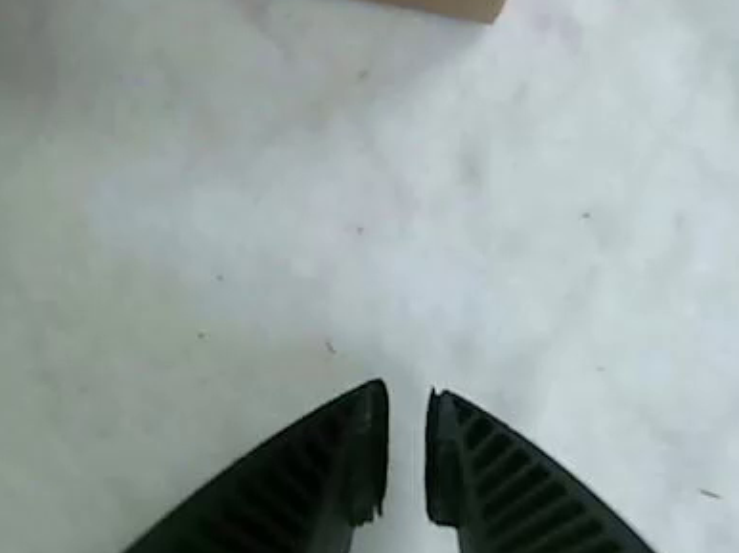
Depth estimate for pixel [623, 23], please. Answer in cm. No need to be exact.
16
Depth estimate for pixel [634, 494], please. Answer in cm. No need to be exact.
15
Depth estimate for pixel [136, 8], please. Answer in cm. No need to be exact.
16
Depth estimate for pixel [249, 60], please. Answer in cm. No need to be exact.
16
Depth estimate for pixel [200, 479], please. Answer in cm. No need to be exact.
15
